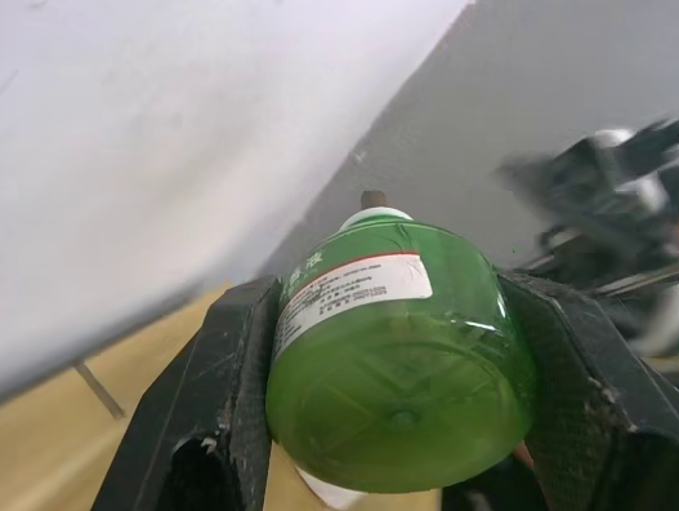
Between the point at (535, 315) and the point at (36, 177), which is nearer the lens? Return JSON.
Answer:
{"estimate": "point at (535, 315)"}
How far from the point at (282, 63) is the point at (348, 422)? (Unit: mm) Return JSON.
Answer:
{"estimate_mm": 303}
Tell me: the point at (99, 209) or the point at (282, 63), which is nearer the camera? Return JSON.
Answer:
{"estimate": "point at (99, 209)"}
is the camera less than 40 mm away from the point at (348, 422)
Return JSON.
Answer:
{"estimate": false}
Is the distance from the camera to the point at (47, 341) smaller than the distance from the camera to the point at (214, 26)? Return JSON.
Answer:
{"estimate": false}
